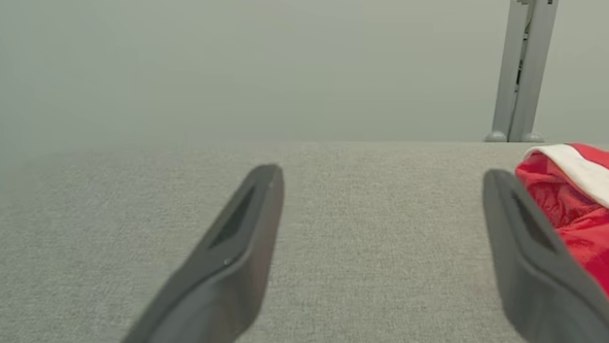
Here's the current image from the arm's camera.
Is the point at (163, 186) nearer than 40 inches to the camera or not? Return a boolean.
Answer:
true
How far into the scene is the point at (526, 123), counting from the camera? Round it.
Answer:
Approximately 34 inches.
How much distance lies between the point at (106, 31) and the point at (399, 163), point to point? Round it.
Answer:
I'd say 23 inches.
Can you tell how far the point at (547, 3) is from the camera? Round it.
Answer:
Its depth is about 30 inches.
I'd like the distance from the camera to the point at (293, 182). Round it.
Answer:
I'd say 17 inches.
